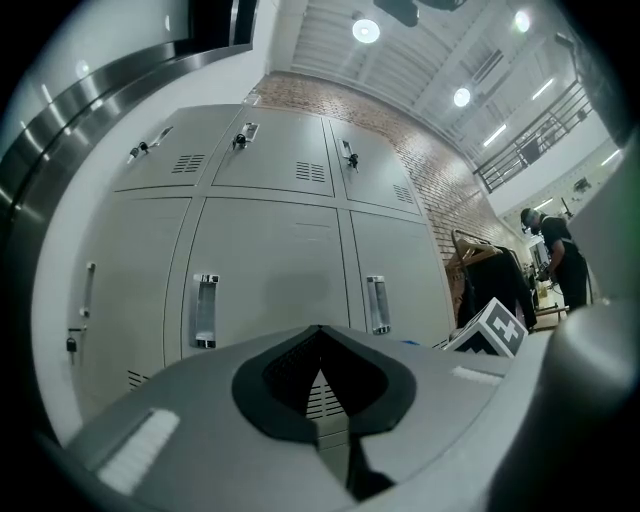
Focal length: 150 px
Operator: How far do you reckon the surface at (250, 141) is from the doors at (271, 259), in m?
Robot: Approximately 0.333 m
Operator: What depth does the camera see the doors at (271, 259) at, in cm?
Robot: Approximately 23.7 cm
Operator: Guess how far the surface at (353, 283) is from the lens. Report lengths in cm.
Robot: Approximately 26.3 cm
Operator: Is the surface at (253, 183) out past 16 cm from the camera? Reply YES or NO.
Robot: YES
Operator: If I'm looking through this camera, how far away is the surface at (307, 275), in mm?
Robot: Approximately 245 mm
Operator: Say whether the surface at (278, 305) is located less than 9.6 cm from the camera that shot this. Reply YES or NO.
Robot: NO
